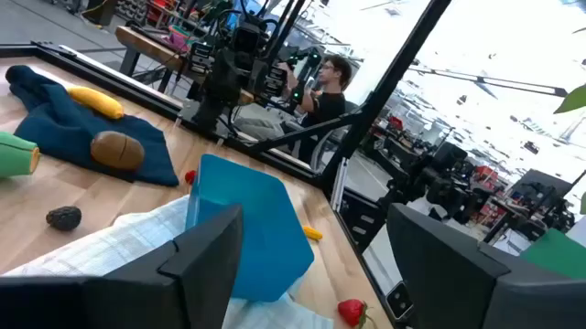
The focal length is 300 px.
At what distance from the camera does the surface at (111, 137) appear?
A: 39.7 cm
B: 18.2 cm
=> A: 39.7 cm
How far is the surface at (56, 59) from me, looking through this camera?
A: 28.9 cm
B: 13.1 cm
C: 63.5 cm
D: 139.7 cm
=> C: 63.5 cm
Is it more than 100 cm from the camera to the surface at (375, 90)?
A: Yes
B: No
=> B: No
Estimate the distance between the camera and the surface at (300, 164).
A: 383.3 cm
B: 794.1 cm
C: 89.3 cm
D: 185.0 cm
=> C: 89.3 cm
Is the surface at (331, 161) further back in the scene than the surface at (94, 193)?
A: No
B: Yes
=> B: Yes
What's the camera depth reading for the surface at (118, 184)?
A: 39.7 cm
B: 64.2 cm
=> A: 39.7 cm
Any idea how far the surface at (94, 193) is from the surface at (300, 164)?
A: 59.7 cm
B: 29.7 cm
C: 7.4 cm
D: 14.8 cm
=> A: 59.7 cm
